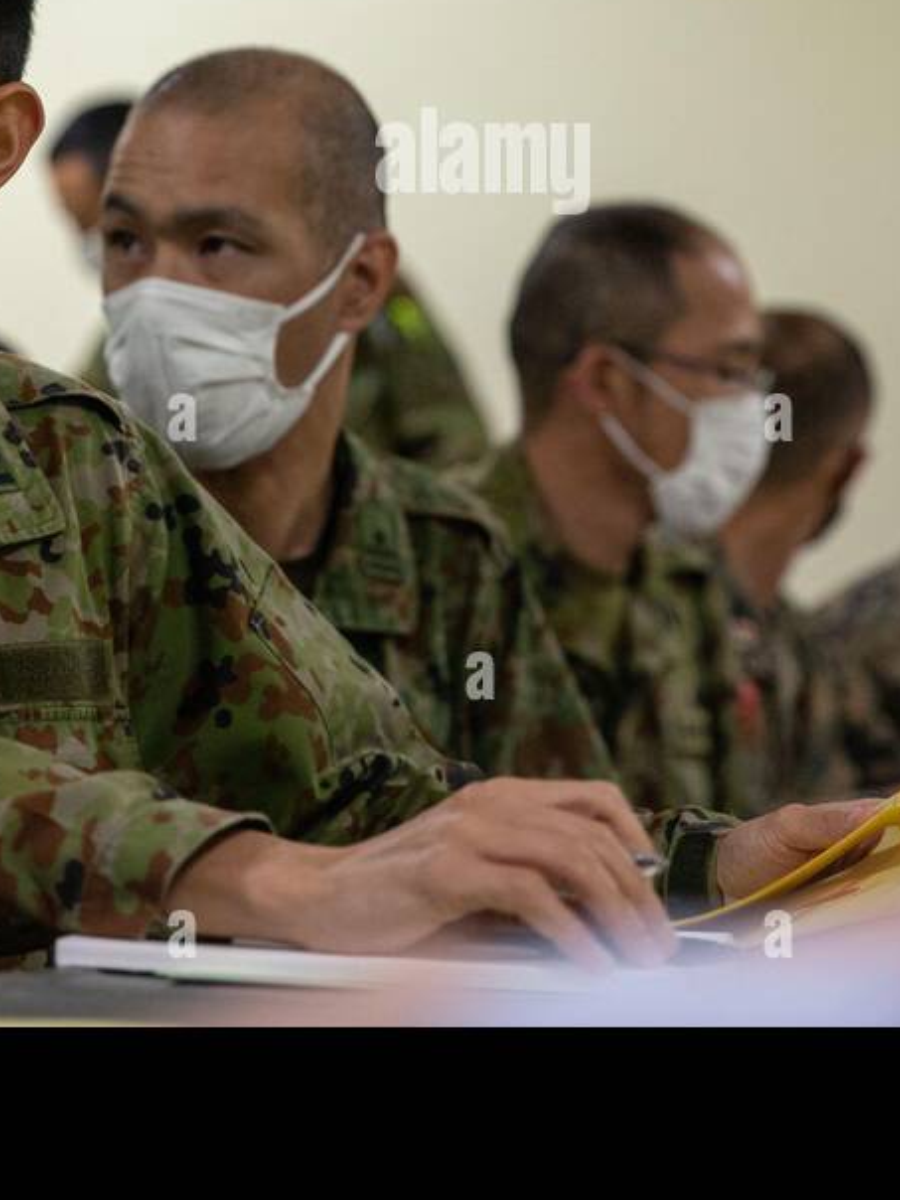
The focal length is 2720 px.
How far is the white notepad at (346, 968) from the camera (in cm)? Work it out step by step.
Edge pixels: (50, 956), (559, 980)
Physical span ≈ 15.7 cm
Span in the image = √((559 − 50)² + (980 − 956)²) = 510 px
Distance from the camera = focal length × physical span ÷ span in the image = 2720 × 15.7 ÷ 510 = 83.7 cm
